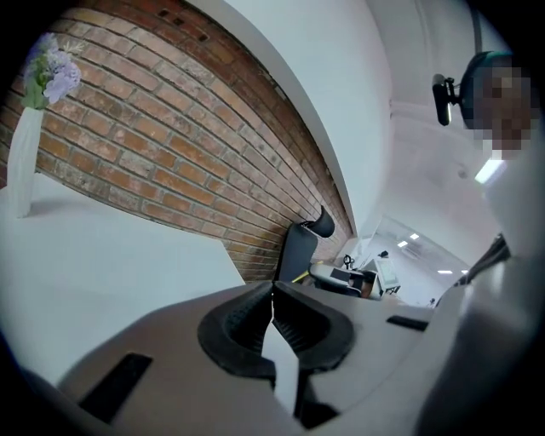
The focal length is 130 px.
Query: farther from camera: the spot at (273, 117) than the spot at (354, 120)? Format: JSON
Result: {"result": false}
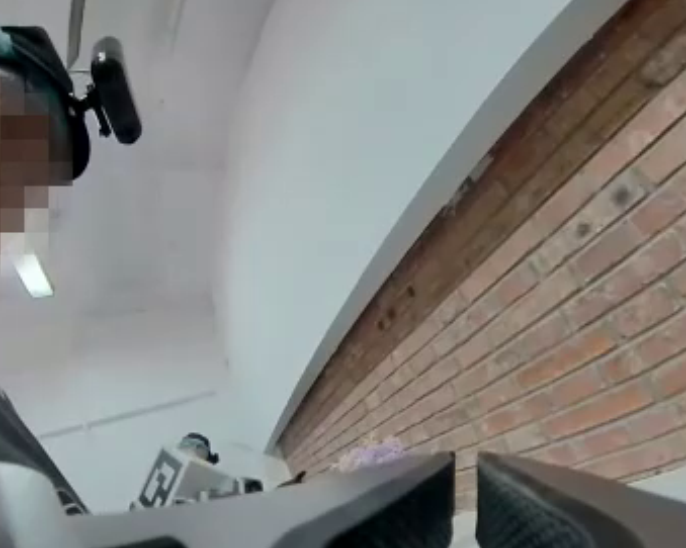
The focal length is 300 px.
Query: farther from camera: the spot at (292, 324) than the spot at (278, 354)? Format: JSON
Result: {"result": false}
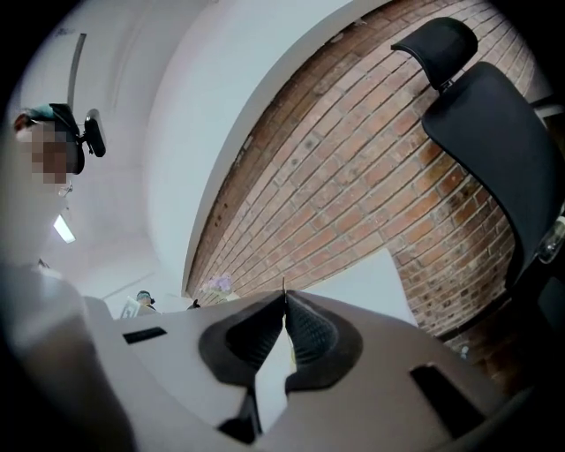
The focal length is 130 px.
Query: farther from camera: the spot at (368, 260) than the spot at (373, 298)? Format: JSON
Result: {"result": true}
